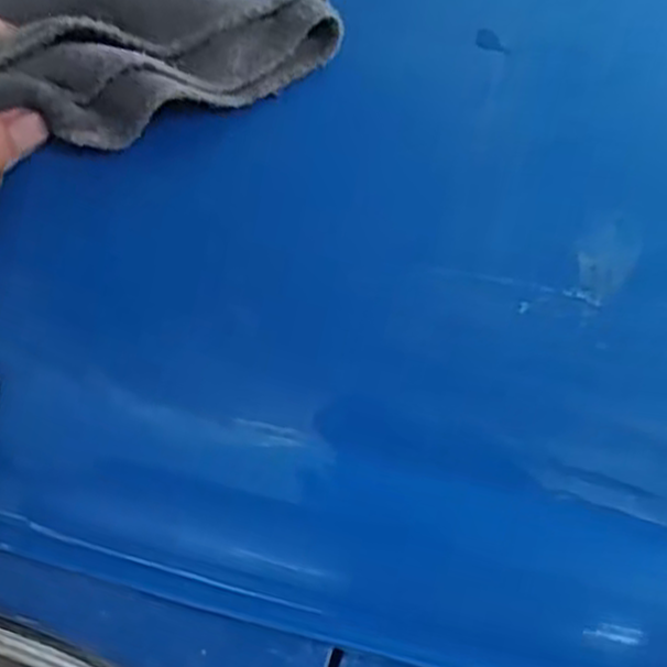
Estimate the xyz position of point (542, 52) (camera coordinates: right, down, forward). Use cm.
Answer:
(7.4, -9.8, 35.0)

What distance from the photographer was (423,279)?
31.2cm

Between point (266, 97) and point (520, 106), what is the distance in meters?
0.09

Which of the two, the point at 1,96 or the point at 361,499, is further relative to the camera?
the point at 1,96

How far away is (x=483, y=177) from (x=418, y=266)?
0.136ft

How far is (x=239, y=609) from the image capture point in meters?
0.29

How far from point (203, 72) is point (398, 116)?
7.4 cm

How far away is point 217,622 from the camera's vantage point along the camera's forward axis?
0.29 meters

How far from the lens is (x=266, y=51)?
0.34m

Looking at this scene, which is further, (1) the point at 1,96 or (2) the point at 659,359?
(1) the point at 1,96

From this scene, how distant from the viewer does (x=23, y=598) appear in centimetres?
30.8

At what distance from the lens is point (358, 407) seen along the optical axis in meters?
0.30

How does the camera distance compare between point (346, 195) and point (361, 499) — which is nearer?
point (361, 499)

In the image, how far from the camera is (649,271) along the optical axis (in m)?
0.31

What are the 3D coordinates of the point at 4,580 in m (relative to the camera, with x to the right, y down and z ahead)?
(-0.126, 0.094, 0.306)

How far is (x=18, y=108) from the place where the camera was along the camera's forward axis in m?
0.33

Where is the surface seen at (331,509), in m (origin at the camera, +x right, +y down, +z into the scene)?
(-0.001, 0.062, 0.294)

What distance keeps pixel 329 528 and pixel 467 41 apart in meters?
0.19

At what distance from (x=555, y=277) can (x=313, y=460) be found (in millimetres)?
103

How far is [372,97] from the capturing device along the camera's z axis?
0.34 m

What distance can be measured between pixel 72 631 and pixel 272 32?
23.9 cm
